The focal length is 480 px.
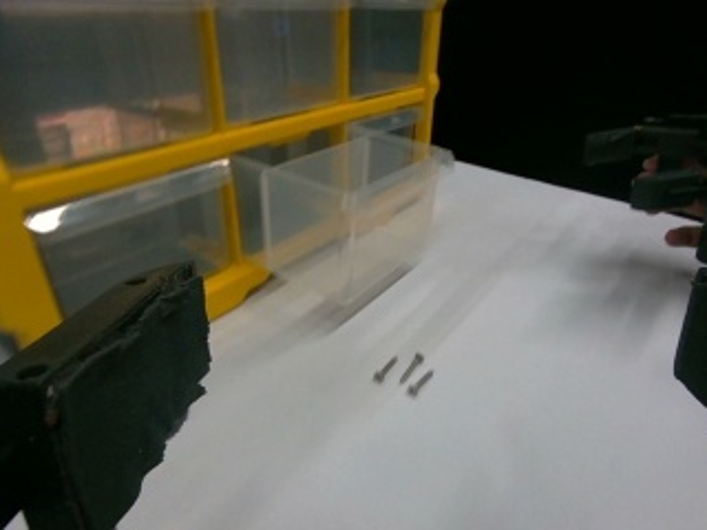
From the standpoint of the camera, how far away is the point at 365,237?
30.4 centimetres

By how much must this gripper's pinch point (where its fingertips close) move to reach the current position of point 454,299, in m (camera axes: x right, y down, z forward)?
(0.059, 0.019, 0.255)

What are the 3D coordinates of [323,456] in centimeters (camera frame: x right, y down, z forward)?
(-1.5, 9.7, 24.6)

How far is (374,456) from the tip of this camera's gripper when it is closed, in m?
0.162

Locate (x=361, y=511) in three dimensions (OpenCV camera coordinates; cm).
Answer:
(0.4, 11.3, 22.0)

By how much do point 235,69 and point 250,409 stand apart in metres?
0.205

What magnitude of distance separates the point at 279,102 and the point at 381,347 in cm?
18.4

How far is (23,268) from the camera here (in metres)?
0.237

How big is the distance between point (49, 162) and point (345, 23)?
0.227 meters

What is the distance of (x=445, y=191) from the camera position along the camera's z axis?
0.555 meters

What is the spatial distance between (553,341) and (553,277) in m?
0.090

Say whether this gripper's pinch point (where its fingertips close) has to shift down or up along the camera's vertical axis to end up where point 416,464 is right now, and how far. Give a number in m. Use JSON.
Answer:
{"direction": "down", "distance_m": 0.094}

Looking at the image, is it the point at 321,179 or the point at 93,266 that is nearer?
the point at 93,266

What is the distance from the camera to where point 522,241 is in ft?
1.480

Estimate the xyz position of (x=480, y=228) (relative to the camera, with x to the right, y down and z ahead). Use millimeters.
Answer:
(129, -37, 474)

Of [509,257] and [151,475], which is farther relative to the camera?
[509,257]

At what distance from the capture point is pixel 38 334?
251mm

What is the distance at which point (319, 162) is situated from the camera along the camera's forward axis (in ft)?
1.142

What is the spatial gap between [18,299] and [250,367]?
12.2 cm

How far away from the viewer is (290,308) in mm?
354

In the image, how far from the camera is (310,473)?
0.776 ft

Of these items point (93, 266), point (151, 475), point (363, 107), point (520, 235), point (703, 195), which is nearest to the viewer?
point (151, 475)

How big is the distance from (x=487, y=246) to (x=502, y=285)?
0.224 feet

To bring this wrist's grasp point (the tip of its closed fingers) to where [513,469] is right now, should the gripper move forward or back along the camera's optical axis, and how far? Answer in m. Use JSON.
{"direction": "forward", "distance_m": 0.127}

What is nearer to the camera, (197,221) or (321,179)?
(197,221)

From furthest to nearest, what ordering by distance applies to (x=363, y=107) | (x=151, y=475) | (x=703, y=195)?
1. (x=363, y=107)
2. (x=703, y=195)
3. (x=151, y=475)

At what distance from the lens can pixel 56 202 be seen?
0.244 meters
